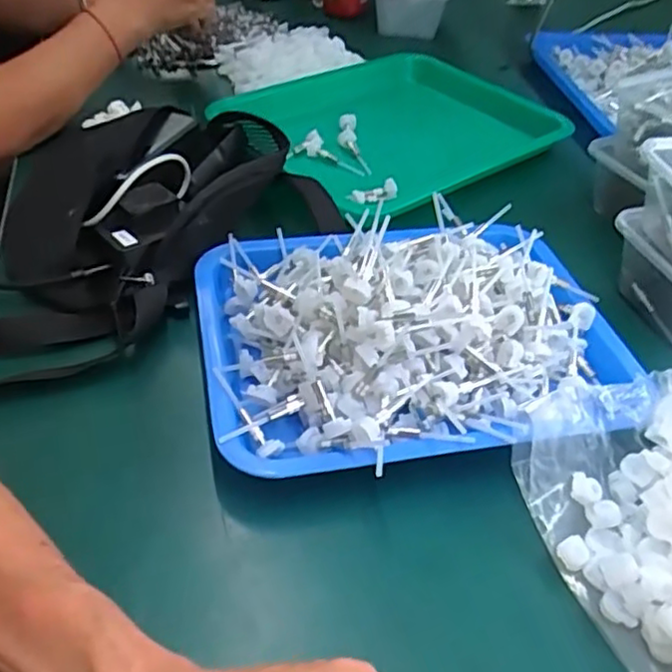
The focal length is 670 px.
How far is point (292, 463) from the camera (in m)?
0.423
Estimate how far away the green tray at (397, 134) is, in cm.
72.3
